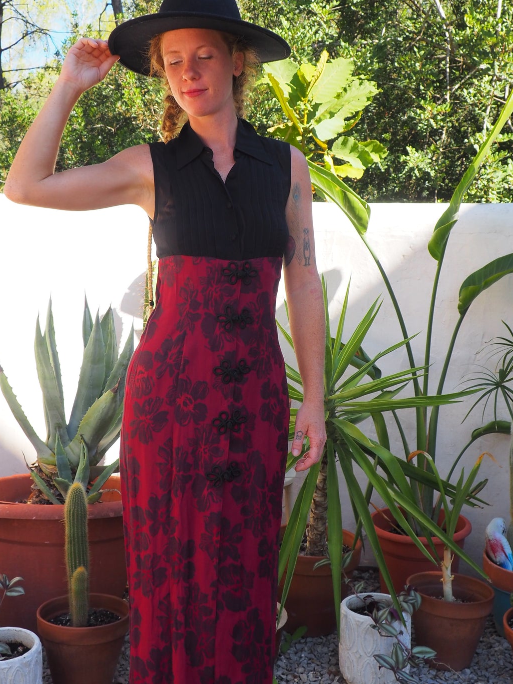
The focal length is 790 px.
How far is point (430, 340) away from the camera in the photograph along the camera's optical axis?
304 centimetres

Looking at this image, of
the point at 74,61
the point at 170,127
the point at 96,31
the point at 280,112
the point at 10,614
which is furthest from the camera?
the point at 96,31

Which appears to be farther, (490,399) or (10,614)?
(490,399)

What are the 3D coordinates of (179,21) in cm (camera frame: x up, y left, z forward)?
(72, 17, 176)

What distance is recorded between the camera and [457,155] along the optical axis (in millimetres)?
7195

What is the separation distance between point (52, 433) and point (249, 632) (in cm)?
103

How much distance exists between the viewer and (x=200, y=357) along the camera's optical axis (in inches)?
72.2

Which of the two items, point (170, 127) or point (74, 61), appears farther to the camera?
point (170, 127)

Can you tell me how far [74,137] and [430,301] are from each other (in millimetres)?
6811

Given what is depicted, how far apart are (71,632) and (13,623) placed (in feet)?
1.32

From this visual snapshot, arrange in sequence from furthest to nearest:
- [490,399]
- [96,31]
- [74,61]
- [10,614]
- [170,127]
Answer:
1. [96,31]
2. [490,399]
3. [10,614]
4. [170,127]
5. [74,61]

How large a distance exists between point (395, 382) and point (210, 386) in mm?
1008

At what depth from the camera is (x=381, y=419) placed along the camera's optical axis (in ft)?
9.05

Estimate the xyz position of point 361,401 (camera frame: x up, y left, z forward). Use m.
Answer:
(-0.20, -0.35, 2.67)

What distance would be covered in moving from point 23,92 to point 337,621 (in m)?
13.0

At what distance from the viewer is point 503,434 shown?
3.05 metres

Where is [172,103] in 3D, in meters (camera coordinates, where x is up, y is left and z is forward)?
(0.62, 0.22, 2.03)

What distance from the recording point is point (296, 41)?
7.41 meters

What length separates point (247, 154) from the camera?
193 cm

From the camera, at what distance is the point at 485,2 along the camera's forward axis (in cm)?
676

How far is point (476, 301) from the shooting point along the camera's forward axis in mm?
3058

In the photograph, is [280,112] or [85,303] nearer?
[85,303]

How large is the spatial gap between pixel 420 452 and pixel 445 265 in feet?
2.78
